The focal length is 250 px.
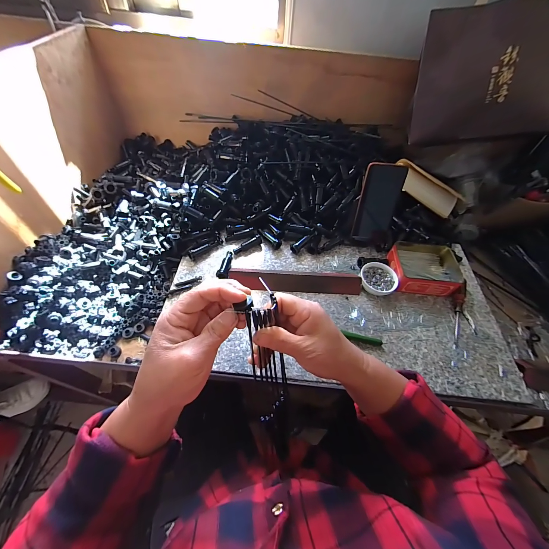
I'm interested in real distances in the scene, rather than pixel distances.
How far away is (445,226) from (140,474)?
734 millimetres

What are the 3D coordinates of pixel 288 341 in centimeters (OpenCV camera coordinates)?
(1.3, 6.4, 23.7)

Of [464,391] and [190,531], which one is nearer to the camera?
[190,531]

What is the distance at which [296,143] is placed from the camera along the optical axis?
0.604 meters

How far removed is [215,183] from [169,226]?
0.146m

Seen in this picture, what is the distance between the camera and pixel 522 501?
898mm

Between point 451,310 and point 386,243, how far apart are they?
18.8 centimetres

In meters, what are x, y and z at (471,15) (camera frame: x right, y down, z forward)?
(0.356, -0.469, 0.451)

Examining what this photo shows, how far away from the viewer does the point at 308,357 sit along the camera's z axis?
242 millimetres

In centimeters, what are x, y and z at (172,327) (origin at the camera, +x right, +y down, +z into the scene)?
(-8.7, 4.6, 21.4)

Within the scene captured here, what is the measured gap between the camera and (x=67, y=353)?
0.419m

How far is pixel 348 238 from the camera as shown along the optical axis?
57.6 cm

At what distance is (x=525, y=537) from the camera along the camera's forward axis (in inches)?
8.26

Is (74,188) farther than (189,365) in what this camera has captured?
Yes

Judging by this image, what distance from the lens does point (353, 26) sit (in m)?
0.565

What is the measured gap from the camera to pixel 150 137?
2.324 feet

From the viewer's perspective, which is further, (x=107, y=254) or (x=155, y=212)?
(x=155, y=212)

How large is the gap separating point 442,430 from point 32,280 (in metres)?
0.628

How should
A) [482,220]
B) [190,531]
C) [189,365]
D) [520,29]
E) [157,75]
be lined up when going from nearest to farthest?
1. [189,365]
2. [190,531]
3. [520,29]
4. [157,75]
5. [482,220]

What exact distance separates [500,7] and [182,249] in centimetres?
73.9

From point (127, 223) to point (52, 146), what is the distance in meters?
0.191

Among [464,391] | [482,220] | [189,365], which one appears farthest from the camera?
[482,220]

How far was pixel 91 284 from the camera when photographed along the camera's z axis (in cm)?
45.3
